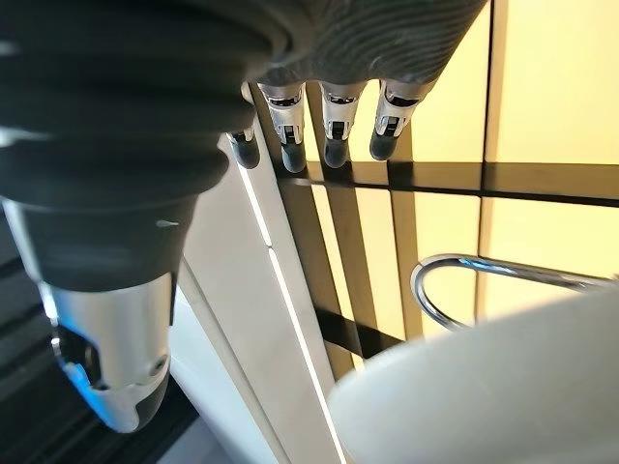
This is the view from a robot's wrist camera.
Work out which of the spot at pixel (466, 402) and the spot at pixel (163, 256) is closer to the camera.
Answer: spot at pixel (163, 256)
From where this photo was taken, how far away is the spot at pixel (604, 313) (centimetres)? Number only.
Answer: 10.4
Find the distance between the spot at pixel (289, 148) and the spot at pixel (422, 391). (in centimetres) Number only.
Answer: 13.4
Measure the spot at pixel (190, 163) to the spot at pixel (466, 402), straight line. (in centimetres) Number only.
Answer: 12.6
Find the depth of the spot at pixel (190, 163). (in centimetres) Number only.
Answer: 6.1
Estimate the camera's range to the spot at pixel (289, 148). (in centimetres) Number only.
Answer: 16.9
